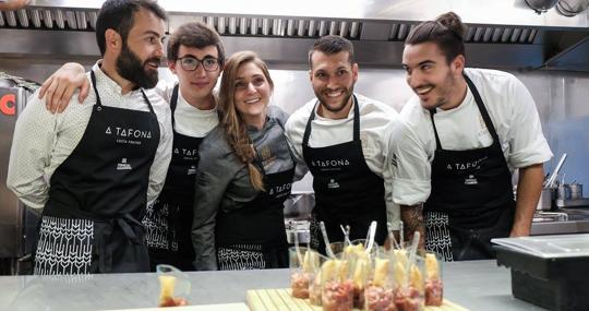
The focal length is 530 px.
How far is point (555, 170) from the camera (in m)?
3.68
